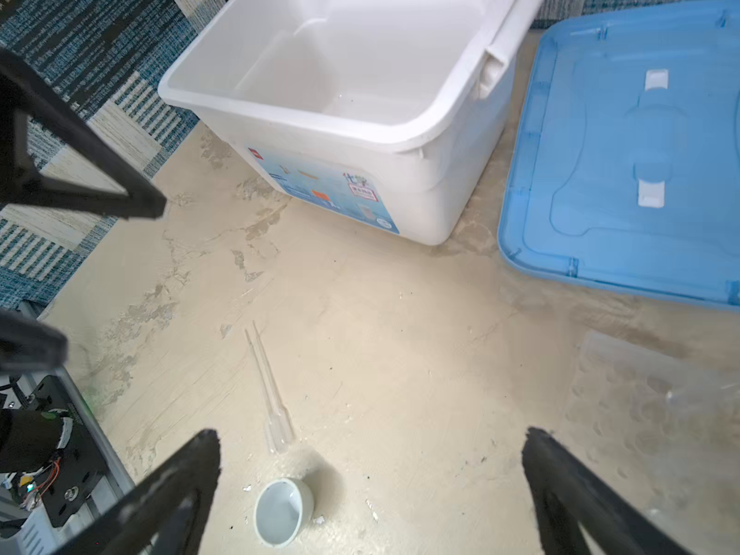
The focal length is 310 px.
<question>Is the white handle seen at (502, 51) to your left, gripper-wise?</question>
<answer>Nope.</answer>
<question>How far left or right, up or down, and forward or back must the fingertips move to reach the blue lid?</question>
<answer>Right by 10.7 inches, up by 1.2 inches, forward by 8.9 inches.</answer>
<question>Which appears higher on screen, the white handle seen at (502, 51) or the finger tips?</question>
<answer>The white handle seen at (502, 51).</answer>
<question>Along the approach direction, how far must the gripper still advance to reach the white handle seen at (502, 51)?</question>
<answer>6.1 inches.</answer>
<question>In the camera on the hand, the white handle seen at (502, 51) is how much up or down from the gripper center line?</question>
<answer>Up by 4.5 inches.</answer>
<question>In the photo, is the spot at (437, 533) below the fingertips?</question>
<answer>Yep.</answer>
